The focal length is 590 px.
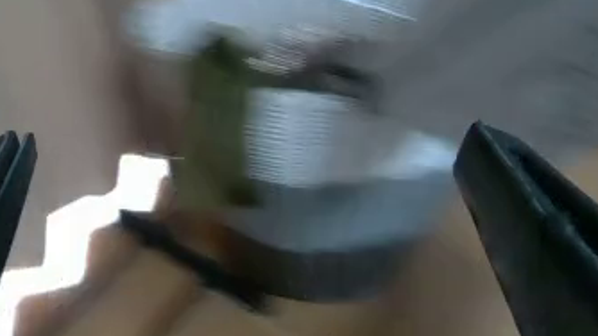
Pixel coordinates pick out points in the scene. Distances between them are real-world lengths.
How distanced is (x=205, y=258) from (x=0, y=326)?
379 mm

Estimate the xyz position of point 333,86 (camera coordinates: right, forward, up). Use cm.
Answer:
(3.8, 70.2, 9.6)

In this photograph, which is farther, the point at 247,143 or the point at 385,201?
the point at 385,201

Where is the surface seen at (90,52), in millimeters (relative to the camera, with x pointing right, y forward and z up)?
(-340, 911, 190)

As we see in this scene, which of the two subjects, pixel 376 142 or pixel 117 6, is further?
pixel 117 6

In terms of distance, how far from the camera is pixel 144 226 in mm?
1095

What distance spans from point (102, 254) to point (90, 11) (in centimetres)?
45.4

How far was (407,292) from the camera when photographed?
1049mm

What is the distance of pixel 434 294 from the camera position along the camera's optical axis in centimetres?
105.4

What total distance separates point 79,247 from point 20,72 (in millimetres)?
389

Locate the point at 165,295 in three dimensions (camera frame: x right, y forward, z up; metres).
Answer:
(-0.238, 1.011, -0.227)

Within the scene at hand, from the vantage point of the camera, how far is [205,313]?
991 mm

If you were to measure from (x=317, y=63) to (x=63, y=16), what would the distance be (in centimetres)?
41.0

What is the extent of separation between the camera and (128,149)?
3.571 feet

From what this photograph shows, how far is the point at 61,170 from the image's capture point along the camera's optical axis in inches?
37.86

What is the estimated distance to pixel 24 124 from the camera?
0.847 meters

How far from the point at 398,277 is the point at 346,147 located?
383mm

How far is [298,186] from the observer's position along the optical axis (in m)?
0.788

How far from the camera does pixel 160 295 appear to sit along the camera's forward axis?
1011mm

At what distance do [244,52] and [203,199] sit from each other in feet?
0.655

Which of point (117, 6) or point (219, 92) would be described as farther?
point (117, 6)
